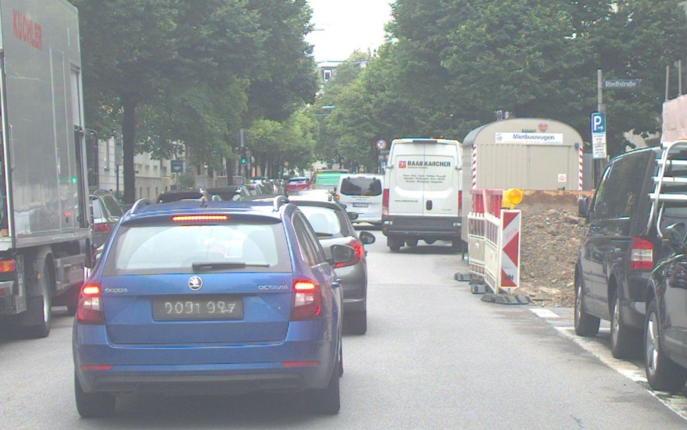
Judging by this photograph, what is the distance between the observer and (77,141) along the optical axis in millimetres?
22428

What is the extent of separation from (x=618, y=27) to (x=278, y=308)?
40915mm

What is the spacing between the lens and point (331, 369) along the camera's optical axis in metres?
12.4

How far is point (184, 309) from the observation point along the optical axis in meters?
12.3

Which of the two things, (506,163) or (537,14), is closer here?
(506,163)

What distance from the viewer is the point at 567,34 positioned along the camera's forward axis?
169 ft

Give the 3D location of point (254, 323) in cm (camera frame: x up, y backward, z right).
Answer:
(-66, -1227, -55)

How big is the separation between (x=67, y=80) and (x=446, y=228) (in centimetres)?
2483

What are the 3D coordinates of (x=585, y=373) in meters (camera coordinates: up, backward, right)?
(-1.32, -16.82, 2.03)

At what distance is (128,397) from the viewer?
41.1 feet

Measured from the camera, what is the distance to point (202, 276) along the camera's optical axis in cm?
1233

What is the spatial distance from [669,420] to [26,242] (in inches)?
305

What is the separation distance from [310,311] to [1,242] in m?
7.39

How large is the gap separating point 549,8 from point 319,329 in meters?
40.1

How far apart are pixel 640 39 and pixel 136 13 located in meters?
20.4

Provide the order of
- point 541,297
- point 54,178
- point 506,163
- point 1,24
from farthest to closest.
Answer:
point 506,163, point 541,297, point 54,178, point 1,24

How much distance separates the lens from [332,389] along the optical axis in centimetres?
1259

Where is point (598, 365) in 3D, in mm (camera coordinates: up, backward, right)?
(-1304, -17481, 2224)

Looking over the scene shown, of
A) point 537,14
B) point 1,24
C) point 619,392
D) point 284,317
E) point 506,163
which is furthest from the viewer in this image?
point 537,14

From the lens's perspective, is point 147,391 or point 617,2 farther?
point 617,2

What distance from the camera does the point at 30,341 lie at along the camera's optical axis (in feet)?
68.5

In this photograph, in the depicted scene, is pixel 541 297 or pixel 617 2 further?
pixel 617 2

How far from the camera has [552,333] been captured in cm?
2159
